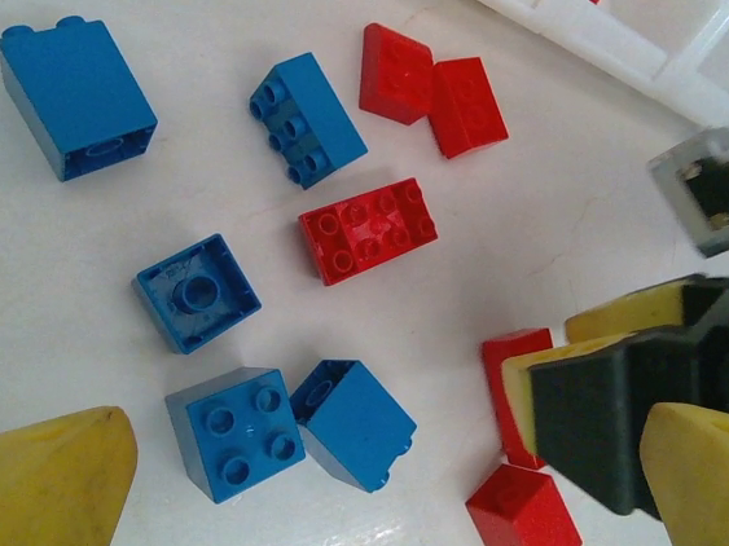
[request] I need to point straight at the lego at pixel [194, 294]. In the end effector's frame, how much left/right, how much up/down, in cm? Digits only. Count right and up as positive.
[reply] [-6.7, -2.2]
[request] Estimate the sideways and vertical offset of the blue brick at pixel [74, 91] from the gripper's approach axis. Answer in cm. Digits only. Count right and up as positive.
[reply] [-9.8, +4.6]
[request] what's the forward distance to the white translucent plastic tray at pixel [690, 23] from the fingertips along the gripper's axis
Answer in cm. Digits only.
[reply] 30.5
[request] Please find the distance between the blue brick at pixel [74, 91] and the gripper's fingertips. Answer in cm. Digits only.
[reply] 14.3
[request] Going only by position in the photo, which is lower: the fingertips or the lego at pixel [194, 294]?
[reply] The fingertips.
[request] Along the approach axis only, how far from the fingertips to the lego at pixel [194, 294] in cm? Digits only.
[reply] 8.3
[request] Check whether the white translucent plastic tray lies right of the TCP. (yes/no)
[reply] Yes.
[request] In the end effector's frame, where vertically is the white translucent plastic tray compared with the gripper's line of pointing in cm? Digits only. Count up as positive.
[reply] +5.8
